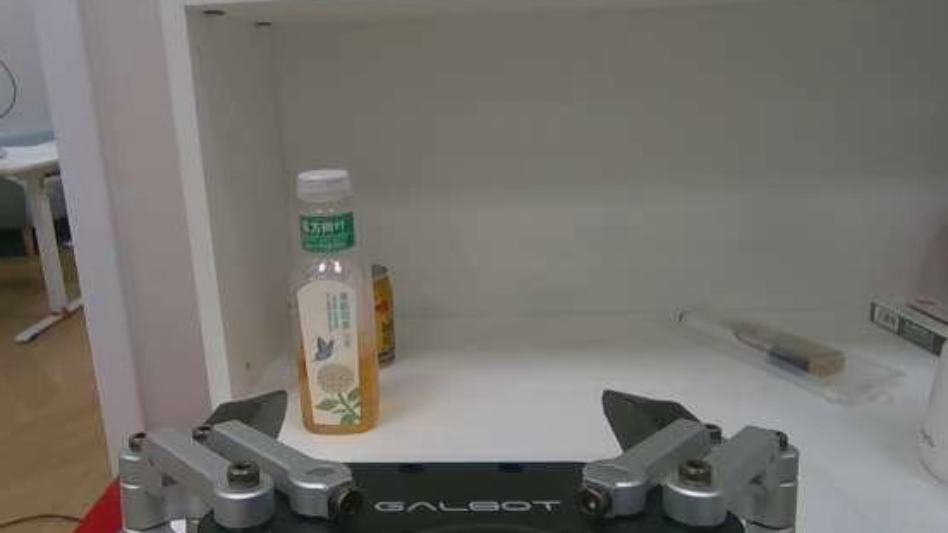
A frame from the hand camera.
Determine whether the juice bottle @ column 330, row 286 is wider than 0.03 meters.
yes
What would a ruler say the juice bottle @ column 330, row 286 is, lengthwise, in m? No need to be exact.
around 0.20 meters
